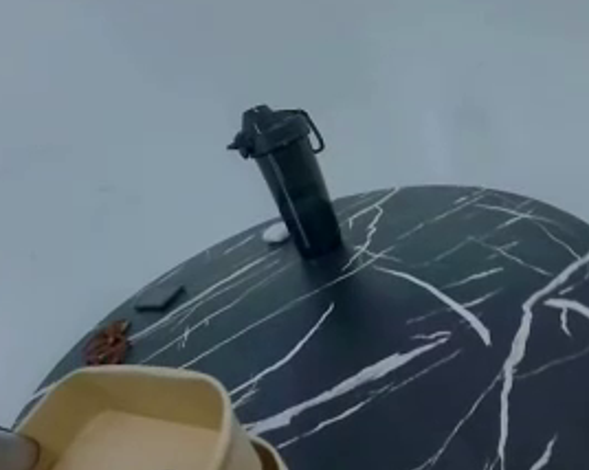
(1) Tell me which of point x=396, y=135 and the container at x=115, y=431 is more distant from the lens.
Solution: point x=396, y=135
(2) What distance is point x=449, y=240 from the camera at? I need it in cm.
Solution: around 39.6 centimeters
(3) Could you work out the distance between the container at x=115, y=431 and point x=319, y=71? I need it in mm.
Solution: around 848 millimeters
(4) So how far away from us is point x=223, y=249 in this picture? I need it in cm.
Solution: around 69.9 centimeters
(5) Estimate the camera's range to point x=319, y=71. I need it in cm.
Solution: around 80.8 centimeters
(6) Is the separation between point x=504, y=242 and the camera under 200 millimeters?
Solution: nope
